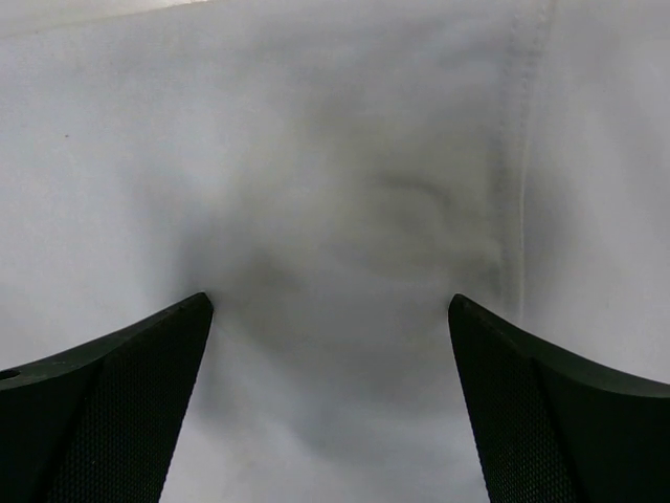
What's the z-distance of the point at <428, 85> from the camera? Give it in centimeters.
Its depth is about 12.4 cm.
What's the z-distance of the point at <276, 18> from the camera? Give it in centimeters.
Its depth is about 11.6 cm.
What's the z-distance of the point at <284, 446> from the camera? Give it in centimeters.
Its depth is about 17.2 cm.
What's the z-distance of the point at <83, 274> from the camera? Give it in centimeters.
Its depth is about 14.3 cm.
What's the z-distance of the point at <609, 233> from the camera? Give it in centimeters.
Its depth is about 14.3 cm.
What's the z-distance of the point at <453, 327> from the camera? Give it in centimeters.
Its depth is about 13.8 cm.
